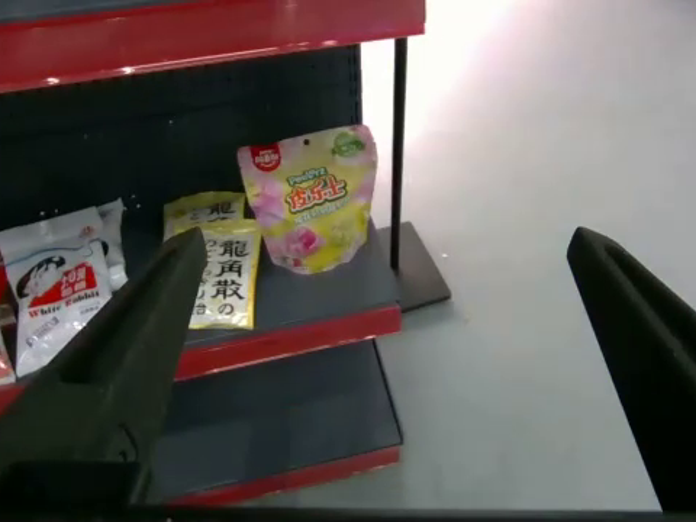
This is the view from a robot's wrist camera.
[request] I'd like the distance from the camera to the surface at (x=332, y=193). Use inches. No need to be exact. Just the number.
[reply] 25
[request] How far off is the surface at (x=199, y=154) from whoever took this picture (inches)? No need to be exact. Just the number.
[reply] 30
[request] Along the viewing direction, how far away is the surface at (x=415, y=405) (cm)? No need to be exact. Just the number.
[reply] 109
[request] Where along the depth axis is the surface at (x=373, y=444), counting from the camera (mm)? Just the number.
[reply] 950
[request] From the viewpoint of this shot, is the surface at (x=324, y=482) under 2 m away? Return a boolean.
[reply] True
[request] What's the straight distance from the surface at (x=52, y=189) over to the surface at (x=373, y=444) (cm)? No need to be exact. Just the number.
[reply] 73
